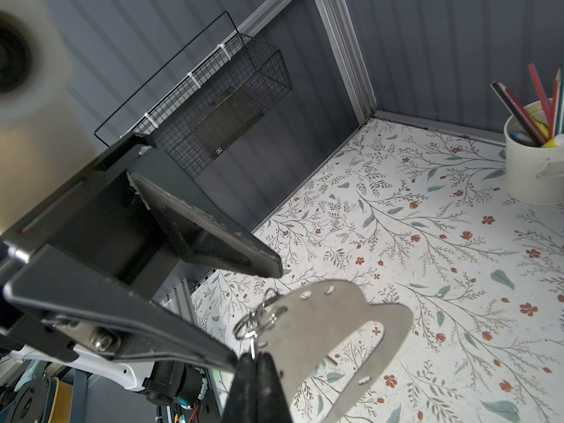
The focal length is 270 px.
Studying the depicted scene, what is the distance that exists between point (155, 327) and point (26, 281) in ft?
0.155

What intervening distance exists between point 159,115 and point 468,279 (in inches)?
25.17

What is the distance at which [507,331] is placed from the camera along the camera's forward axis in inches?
14.93

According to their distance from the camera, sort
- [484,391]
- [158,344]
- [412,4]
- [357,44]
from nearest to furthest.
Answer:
[158,344] → [484,391] → [412,4] → [357,44]

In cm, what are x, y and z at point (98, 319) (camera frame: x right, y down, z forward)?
(-6.2, 3.5, 8.5)

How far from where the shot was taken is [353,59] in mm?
736

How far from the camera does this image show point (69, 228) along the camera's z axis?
101mm

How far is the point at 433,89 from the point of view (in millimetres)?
634

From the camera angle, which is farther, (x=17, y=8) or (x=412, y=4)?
(x=412, y=4)

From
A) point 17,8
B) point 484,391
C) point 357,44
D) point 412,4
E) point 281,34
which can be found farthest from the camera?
point 357,44

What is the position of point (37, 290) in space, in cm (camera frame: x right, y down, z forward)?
(-8.3, 2.5, 8.2)

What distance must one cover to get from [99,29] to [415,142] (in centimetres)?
69.7

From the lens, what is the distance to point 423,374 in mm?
391

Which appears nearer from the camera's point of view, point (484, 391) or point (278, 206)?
point (484, 391)

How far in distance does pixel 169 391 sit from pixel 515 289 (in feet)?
1.811

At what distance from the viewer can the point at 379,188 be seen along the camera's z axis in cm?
62.9

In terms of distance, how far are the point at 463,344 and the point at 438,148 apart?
385 millimetres

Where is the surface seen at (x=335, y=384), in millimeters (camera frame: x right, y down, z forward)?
(84, 259, 432)

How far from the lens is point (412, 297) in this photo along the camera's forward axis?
1.502ft

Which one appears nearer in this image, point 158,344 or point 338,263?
point 158,344

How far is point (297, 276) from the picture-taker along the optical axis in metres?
0.594

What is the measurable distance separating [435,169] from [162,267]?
0.592 metres

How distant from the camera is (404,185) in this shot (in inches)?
23.60
